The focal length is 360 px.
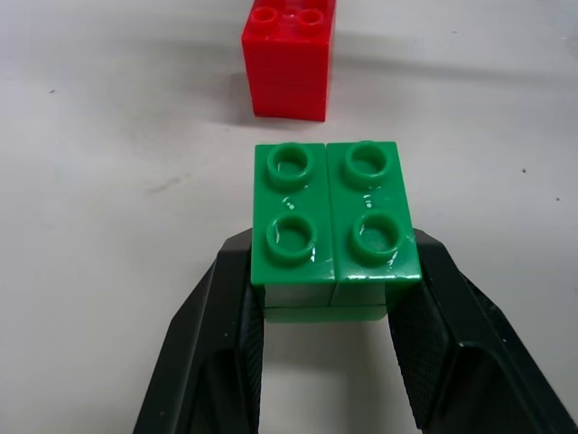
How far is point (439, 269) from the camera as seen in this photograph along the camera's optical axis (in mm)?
73

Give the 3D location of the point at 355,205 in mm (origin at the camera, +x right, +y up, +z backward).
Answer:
(14, 3, -77)

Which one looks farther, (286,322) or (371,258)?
(286,322)

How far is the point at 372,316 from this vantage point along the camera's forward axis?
94 mm

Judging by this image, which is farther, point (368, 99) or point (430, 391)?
point (368, 99)

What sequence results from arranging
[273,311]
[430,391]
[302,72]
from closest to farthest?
[430,391], [273,311], [302,72]

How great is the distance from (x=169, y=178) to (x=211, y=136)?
0.03m

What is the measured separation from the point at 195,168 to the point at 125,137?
3.6 centimetres

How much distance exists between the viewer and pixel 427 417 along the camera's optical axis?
67 millimetres

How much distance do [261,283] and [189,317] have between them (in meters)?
0.01

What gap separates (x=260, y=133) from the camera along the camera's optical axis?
0.14 metres

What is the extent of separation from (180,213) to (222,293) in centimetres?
6.8

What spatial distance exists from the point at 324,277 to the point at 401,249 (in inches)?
0.67

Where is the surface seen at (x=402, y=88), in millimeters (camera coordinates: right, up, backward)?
(48, 56, -152)

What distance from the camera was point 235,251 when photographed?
80 millimetres

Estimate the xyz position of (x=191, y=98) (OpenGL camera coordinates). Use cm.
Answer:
(-4.3, 5.3, -15.6)

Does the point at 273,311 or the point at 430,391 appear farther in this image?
the point at 273,311

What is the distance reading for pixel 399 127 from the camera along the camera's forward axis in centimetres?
14.2

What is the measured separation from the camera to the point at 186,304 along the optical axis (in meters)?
0.07

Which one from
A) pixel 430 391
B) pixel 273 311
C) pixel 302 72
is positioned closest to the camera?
pixel 430 391

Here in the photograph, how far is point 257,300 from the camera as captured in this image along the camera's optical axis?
0.08 metres

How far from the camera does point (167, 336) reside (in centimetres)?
6.4

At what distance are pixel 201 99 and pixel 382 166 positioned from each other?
0.10 meters
